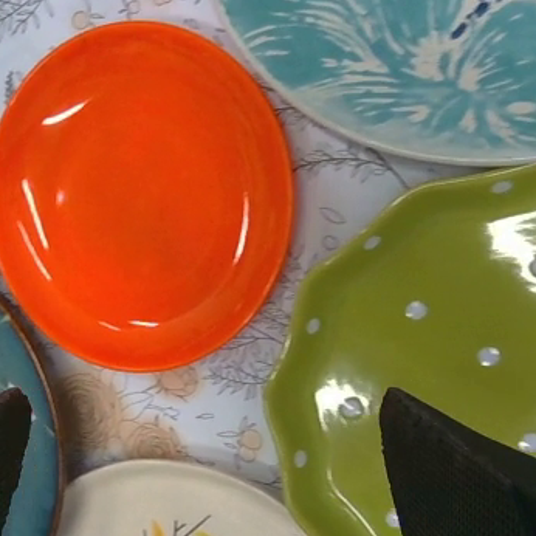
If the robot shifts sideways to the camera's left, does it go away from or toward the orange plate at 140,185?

toward

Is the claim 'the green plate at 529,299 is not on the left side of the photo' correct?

yes

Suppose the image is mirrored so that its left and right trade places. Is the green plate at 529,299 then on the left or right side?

left

